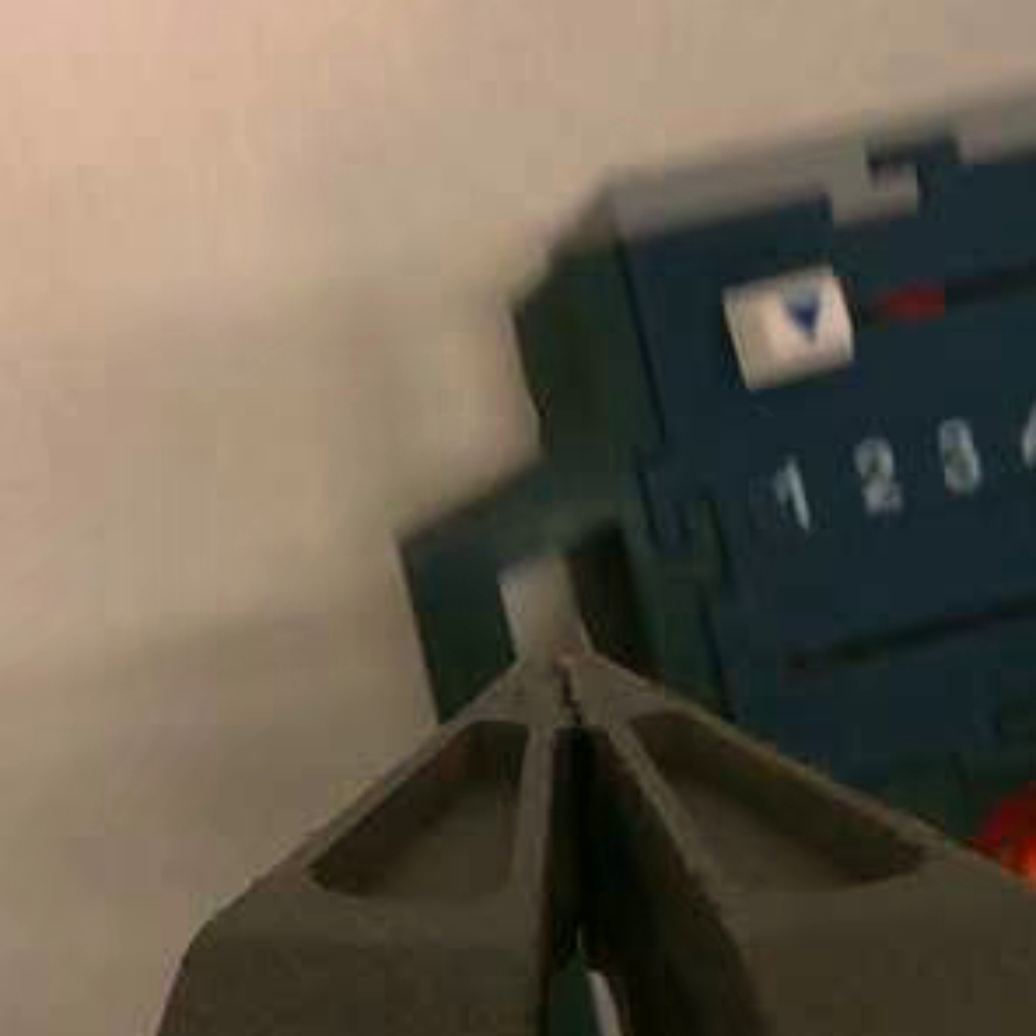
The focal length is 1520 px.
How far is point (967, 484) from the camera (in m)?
0.263
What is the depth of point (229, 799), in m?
0.340
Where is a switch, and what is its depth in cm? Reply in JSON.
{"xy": [782, 313], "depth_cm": 24.6}
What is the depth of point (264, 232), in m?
0.348
